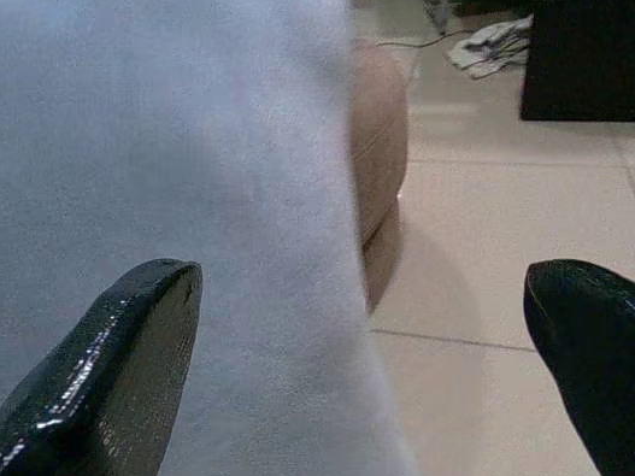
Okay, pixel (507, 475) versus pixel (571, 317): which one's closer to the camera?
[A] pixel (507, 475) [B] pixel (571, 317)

[B]

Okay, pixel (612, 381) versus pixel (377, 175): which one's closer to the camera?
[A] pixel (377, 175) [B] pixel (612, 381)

[B]

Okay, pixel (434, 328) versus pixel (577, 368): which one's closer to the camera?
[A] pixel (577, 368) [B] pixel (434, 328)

[A]

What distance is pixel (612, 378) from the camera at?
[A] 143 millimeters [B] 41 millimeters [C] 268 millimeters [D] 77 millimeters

[D]

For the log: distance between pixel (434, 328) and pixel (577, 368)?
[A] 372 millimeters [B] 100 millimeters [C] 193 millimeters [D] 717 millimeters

[D]

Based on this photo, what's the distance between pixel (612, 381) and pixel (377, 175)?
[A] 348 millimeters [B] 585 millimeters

[B]

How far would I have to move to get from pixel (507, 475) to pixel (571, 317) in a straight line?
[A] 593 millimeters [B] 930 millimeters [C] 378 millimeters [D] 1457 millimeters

[A]

